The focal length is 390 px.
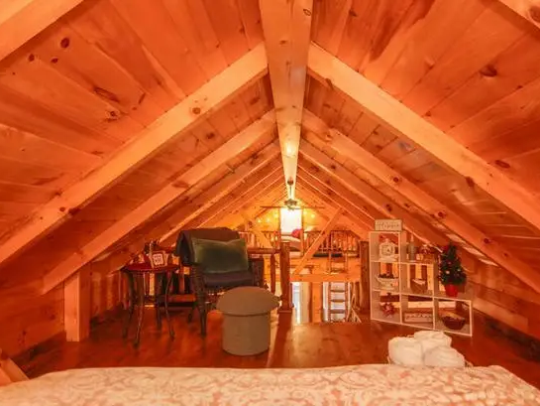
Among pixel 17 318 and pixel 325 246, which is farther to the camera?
pixel 325 246

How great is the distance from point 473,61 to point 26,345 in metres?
3.82

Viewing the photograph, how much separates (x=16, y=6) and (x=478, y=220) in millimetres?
3180

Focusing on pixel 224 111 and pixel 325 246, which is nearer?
pixel 224 111

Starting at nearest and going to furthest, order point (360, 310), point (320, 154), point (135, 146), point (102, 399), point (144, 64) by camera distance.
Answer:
1. point (102, 399)
2. point (144, 64)
3. point (135, 146)
4. point (320, 154)
5. point (360, 310)

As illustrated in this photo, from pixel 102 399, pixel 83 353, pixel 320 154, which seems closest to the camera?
pixel 102 399

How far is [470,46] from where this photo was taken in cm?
141

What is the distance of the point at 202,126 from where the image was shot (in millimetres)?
3021

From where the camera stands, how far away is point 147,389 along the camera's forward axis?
1216 mm

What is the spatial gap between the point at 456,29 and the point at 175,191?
8.72 feet

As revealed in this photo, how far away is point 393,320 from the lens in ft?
15.1

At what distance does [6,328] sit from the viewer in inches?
125

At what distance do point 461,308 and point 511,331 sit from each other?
1004 mm

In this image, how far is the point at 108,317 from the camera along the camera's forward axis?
15.8 ft

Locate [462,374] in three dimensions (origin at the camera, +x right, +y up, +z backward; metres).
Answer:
(0.63, -0.56, -1.24)

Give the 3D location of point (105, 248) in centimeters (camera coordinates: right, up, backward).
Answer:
(-142, -40, -347)

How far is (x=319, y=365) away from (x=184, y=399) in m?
2.34

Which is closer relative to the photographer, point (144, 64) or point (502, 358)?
point (144, 64)

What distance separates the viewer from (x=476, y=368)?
132cm

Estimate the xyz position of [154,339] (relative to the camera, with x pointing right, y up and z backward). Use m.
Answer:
(-1.16, -1.38, -4.00)

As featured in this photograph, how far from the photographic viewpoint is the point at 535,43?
124 cm

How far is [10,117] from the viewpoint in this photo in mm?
1571

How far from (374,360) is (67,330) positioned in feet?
9.55
